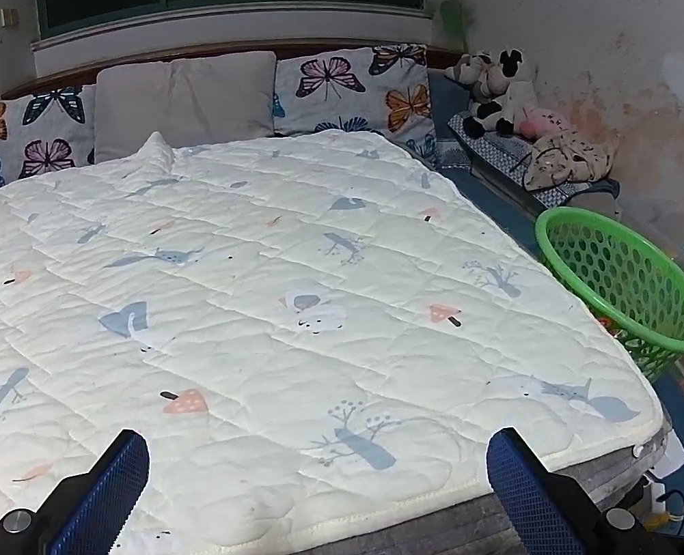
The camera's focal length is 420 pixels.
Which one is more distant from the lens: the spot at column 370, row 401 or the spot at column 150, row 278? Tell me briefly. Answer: The spot at column 150, row 278 is further away.
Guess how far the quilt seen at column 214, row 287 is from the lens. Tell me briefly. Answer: Roughly 0.353m.
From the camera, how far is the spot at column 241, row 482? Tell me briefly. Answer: Roughly 0.209m.
